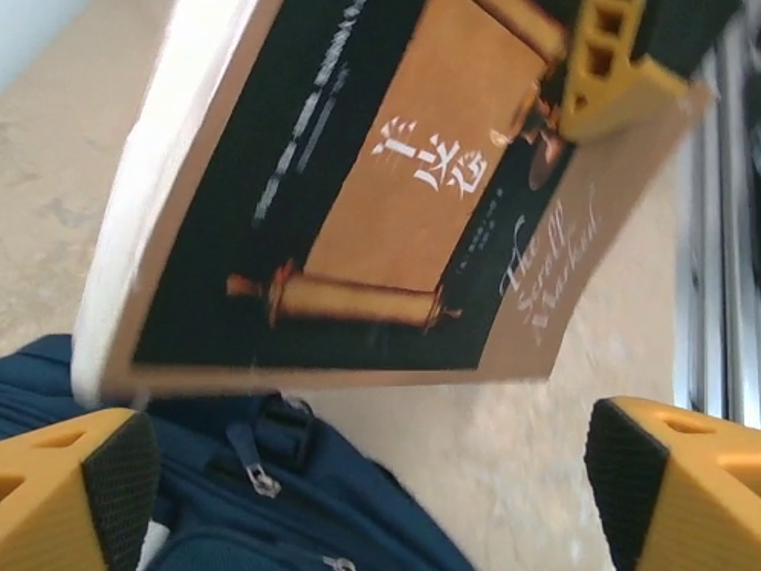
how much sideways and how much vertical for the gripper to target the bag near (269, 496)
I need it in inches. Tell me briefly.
That's 1.9 in to the left and 7.4 in down.
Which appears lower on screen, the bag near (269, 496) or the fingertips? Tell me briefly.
In the picture, the bag near (269, 496) appears lower than the fingertips.
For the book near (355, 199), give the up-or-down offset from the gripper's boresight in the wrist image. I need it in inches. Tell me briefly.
Nudge it 0.3 in up.
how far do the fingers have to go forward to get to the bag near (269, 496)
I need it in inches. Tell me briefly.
5.3 in from the fingertips.
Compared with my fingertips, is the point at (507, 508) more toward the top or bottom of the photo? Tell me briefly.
The point at (507, 508) is nearer the bottom of the photo than the fingertips.
